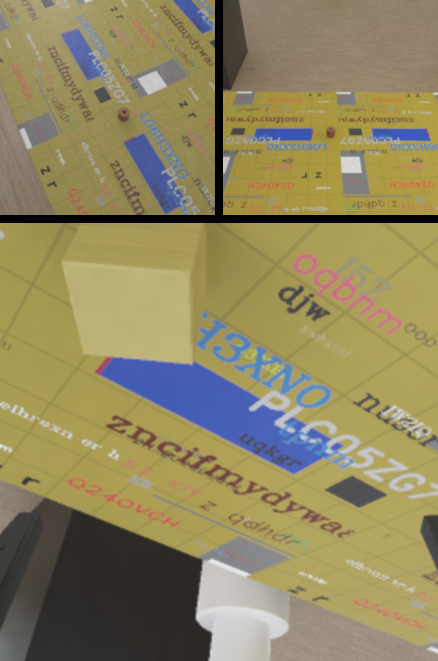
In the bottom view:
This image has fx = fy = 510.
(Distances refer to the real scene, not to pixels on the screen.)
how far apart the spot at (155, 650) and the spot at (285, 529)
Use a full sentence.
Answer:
distance from the spot at (155, 650) to the spot at (285, 529) is roughly 108.7 centimeters
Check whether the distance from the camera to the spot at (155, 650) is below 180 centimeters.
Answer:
yep
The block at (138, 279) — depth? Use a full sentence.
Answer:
Along the camera's viewing axis, the block at (138, 279) is 16.2 centimeters out.
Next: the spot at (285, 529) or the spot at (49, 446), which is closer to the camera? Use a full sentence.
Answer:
Of the spot at (285, 529) and the spot at (49, 446), the camera is closer to the spot at (49, 446).
